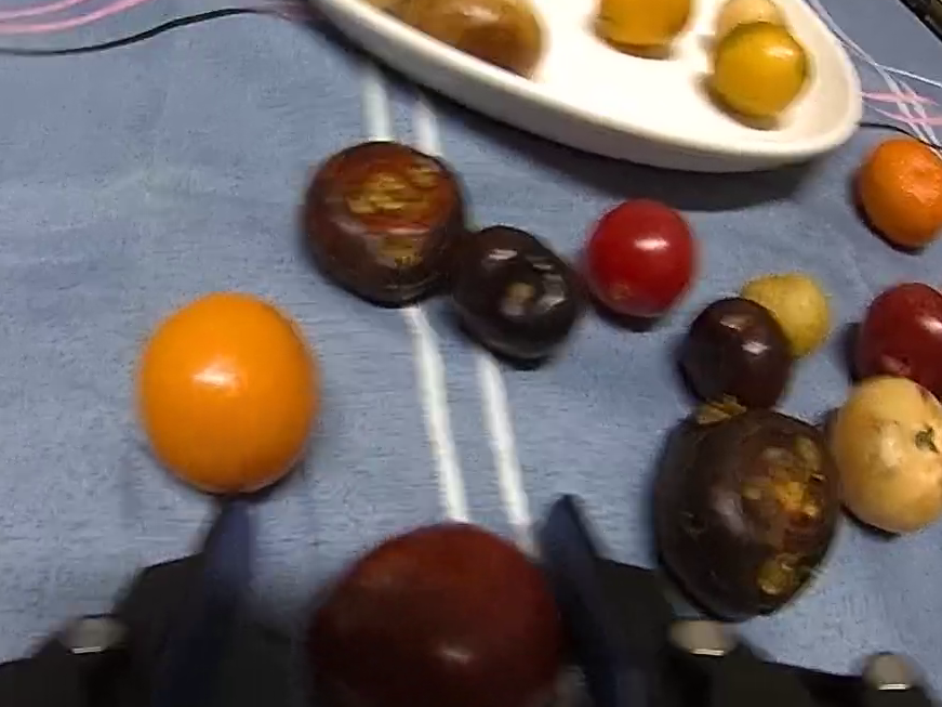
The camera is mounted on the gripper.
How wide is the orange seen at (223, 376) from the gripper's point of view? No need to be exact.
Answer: 32 mm
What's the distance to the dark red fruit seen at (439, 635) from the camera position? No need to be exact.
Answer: 84 mm
